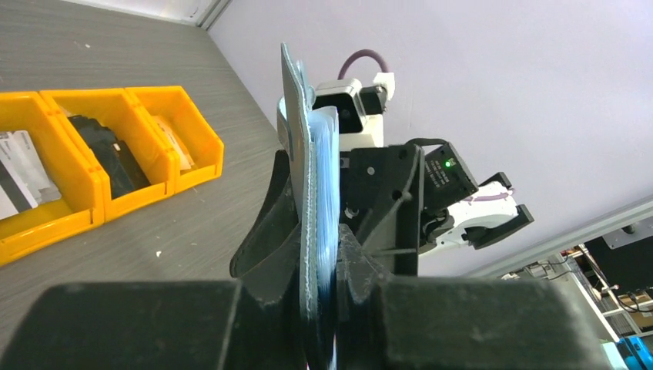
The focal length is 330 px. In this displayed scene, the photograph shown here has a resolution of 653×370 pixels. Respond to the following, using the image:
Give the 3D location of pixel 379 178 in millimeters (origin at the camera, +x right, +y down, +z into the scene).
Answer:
(40, -7, 254)

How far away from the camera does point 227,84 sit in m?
0.894

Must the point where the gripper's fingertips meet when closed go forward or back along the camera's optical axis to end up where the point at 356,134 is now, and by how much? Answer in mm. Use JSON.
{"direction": "forward", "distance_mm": 131}

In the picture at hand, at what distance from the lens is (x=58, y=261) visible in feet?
1.325

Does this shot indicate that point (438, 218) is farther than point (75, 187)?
No

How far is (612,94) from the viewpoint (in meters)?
0.667

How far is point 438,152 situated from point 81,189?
43.3 cm

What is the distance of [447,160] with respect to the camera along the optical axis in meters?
0.308

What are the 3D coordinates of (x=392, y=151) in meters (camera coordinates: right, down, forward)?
(0.048, -0.026, 0.244)

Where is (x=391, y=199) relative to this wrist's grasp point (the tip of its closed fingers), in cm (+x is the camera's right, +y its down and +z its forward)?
(4.7, -1.0, 7.5)

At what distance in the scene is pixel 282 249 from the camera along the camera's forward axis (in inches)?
4.22

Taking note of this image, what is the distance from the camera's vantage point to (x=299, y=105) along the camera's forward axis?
0.131m

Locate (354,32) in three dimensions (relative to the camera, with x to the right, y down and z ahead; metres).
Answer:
(0.070, -0.382, 0.820)

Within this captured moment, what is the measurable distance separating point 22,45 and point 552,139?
3.290 feet

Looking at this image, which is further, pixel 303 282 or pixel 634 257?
pixel 634 257

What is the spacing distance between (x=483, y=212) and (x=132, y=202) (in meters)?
0.501

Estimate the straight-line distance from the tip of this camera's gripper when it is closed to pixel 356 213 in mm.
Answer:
114

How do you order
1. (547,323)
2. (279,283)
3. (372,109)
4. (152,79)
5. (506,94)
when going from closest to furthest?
(547,323) → (279,283) → (372,109) → (152,79) → (506,94)

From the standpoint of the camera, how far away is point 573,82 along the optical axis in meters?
0.684

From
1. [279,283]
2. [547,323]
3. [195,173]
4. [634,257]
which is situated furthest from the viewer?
[634,257]

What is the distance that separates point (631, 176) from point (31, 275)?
103.8cm

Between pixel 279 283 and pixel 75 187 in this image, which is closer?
pixel 279 283

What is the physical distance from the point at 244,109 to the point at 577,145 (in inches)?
31.09

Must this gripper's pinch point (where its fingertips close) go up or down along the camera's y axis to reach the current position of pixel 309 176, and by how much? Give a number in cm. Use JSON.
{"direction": "up", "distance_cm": 2.1}

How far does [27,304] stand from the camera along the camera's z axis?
0.363 meters

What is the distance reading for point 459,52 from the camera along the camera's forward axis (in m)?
0.748

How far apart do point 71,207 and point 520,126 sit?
85.0cm
